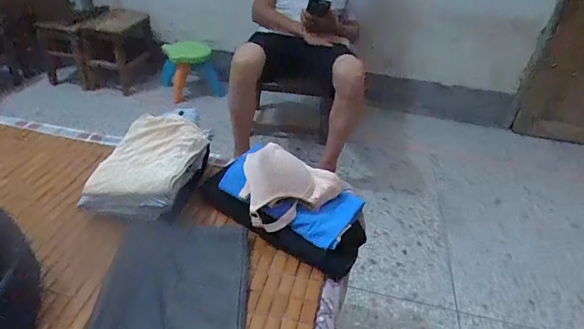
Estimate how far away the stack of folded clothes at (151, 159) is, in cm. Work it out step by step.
Edge pixels: (186, 117), (113, 214)
True size ≈ 21.9 cm
Size in the image = √((186 − 113)² + (214 − 117)²) = 121 px
Focal length ≈ 410 px
Depth = focal length × true size / size in the image = 410 × 21.9 / 121 = 74.2 cm
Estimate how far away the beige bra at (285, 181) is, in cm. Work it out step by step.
Edge pixels: (251, 224), (338, 176)
True size ≈ 17.1 cm
Size in the image = √((338 − 251)² + (224 − 176)²) = 99 px
Depth = focal length × true size / size in the image = 410 × 17.1 / 99 = 70.8 cm
